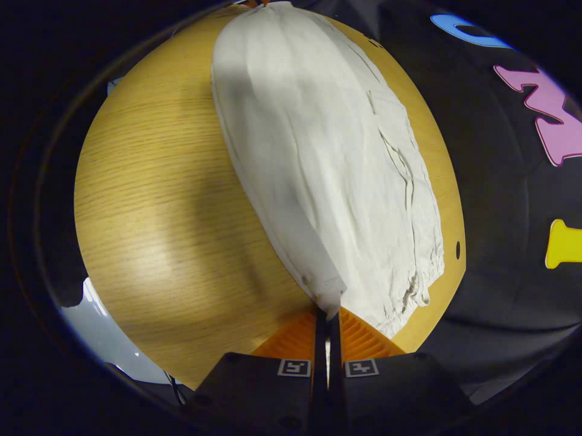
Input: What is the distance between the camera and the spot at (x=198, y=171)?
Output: 4.2 in
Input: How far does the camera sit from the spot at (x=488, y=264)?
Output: 14.5 in
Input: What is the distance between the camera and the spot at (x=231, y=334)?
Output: 4.0 in
